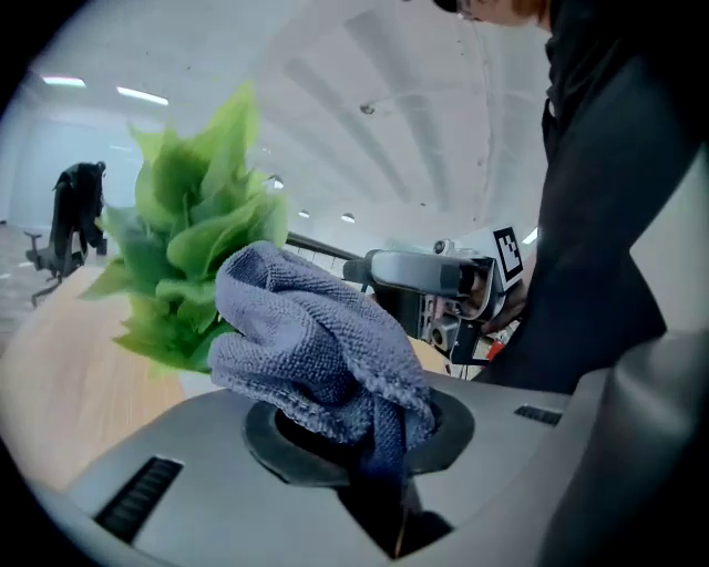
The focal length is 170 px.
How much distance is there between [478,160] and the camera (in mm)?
2111

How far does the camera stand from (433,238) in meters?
5.080

